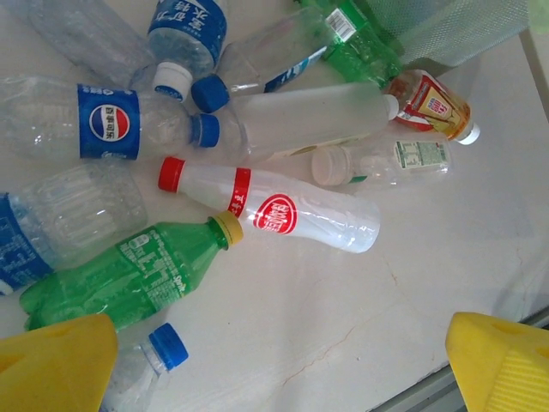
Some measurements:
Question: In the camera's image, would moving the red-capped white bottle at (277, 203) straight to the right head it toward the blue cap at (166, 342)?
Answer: No

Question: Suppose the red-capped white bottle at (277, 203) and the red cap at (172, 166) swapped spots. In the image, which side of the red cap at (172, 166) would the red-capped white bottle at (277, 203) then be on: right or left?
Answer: Left

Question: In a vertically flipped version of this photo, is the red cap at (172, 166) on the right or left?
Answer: Left

